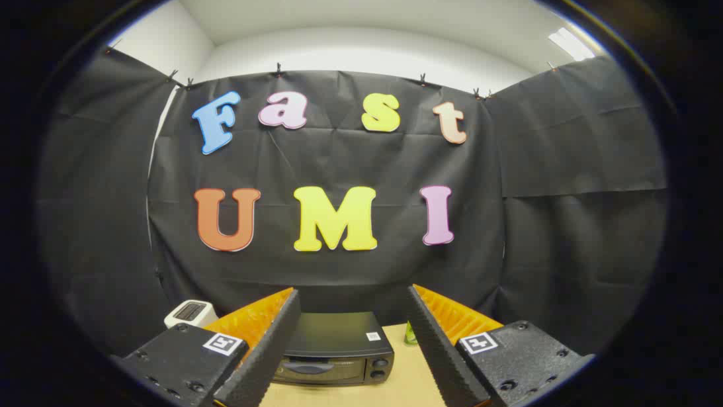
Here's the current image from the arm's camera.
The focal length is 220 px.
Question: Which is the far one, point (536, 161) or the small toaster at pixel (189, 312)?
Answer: For point (536, 161) versus the small toaster at pixel (189, 312), the deeper object is point (536, 161).

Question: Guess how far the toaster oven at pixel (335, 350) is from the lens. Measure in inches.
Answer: Along the camera's viewing axis, the toaster oven at pixel (335, 350) is 14.7 in out.

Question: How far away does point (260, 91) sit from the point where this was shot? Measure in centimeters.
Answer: Point (260, 91) lies at roughly 90.8 cm from the camera.

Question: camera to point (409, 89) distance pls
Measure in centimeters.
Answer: Point (409, 89) appears at a camera distance of 111.1 cm.

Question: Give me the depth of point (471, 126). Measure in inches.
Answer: The distance from the camera to point (471, 126) is 44.4 in.

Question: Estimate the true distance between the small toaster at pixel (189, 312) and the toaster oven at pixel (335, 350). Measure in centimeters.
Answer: The small toaster at pixel (189, 312) and the toaster oven at pixel (335, 350) are 49.9 cm apart.

